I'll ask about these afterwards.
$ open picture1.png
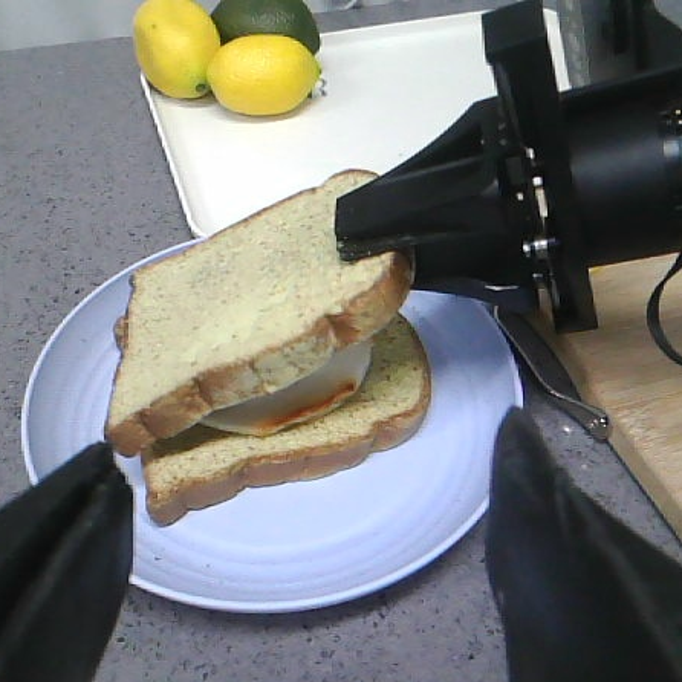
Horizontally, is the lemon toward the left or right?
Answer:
Left.
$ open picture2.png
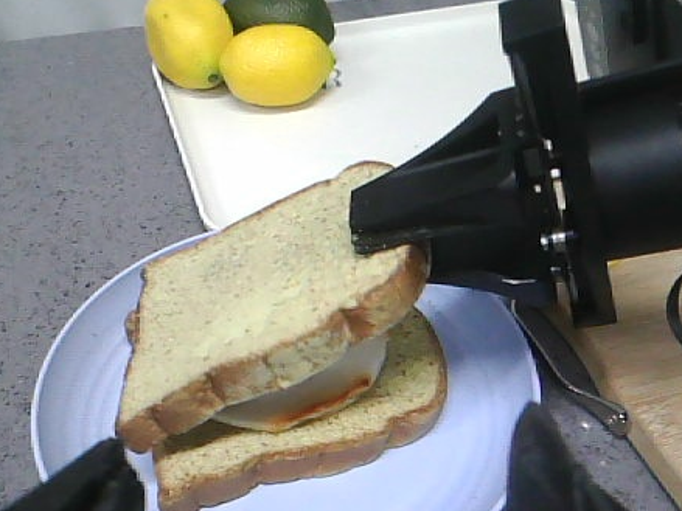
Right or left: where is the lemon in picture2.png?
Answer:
Left.
